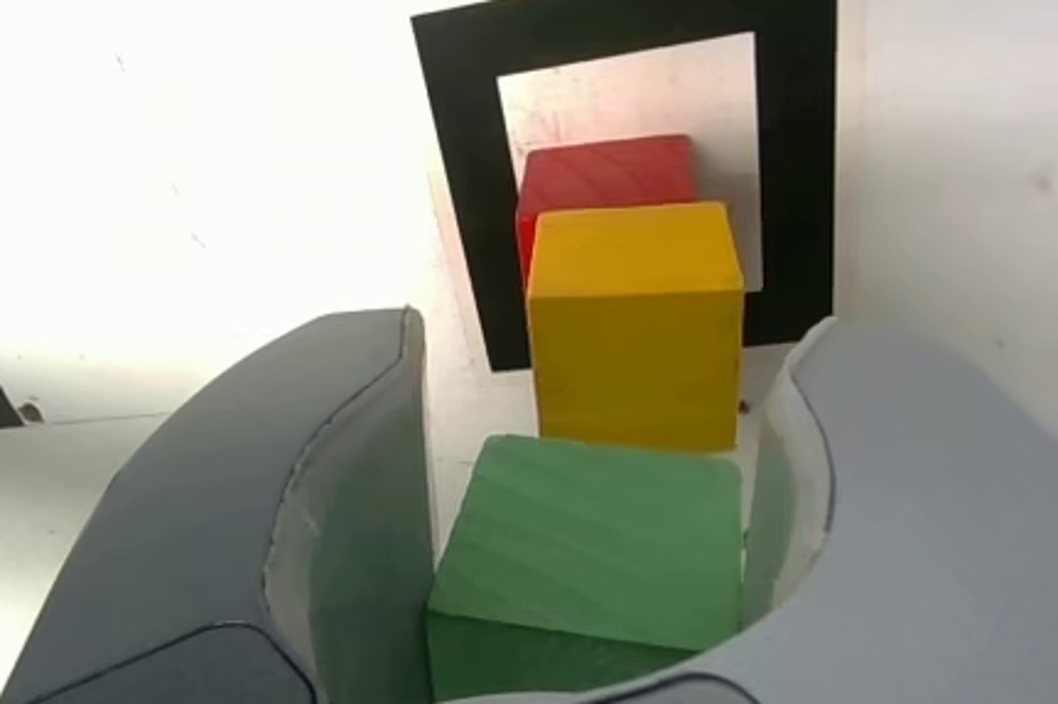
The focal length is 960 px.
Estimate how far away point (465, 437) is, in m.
0.311
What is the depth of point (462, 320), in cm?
28.4
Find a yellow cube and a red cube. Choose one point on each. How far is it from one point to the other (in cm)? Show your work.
Yellow cube: at (637, 288), depth ≈ 18.1 cm
Red cube: at (614, 172), depth ≈ 22.9 cm
Gap across the image ≈ 3.4 cm
Depth gap = 22.9 - 18.1 = 4.8 cm
Total distance = √(gap across the image² + depth gap²) = √(3.4² + 4.8²) = 5.9 cm
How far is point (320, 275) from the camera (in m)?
0.282
